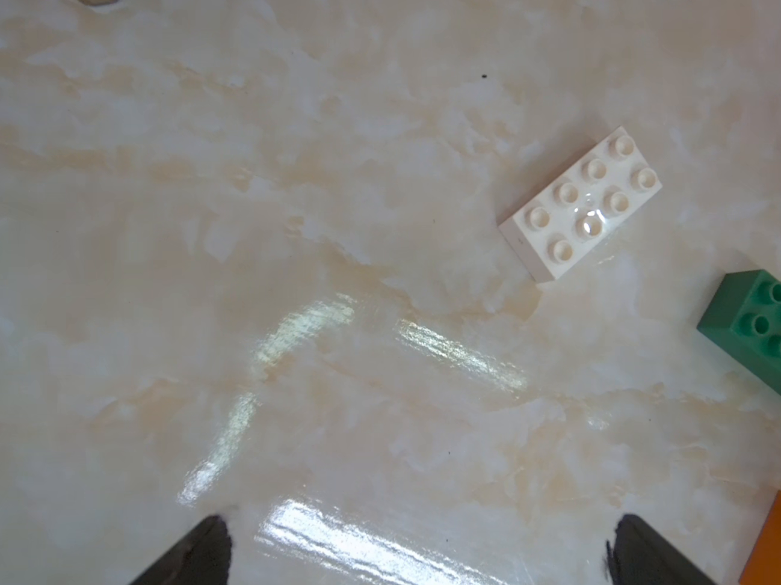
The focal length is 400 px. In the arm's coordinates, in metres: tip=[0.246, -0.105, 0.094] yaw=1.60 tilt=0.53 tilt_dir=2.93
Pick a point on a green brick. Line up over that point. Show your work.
Green brick: at (759, 321)
Going straight down, the gripper lands at: (399, 436)
Gap right in the picture ~ 0.158 m
Gap up in the picture ~ 0.046 m
Picture right, in the arm's axes = (cos(yaw), sin(yaw)) = (cos(1.60), sin(1.60)) = (-0.029, 1.000)
Picture up, in the arm's axes = (-sin(yaw), cos(yaw)) = (-1.000, -0.029)
Move = gap right * picture right + gap up * picture up = 0.158 * (-0.029, 1.000) + 0.046 * (-1.000, -0.029) = (-0.051, 0.157) m
New position = tip + move = (0.246, -0.105) + (-0.051, 0.157) = (0.195, 0.052) m
Length of the move = sqrt((-0.051)**2 + 0.157**2) = 0.165 m
Already lined up (within 0.02 m)? 0.165 >= 0.02, so no
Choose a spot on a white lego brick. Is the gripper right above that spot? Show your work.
White lego brick: at (574, 213)
Going straight down, the gripper lands at: (399, 436)
Gap right in the picture ~ 0.073 m
Gap up in the picture ~ 0.090 m
Picture right, in the arm's axes = (cos(yaw), sin(yaw)) = (cos(1.60), sin(1.60)) = (-0.029, 1.000)
Picture up, in the arm's axes = (-sin(yaw), cos(yaw)) = (-1.000, -0.029)
Move = gap right * picture right + gap up * picture up = 0.073 * (-0.029, 1.000) + 0.090 * (-1.000, -0.029) = (-0.092, 0.070) m
New position = tip + move = (0.246, -0.105) + (-0.092, 0.070) = (0.154, -0.035) m
Length of the move = sqrt((-0.092)**2 + 0.070**2) = 0.116 m
Lined up (within 0.02 m)? 0.116 >= 0.02, so no
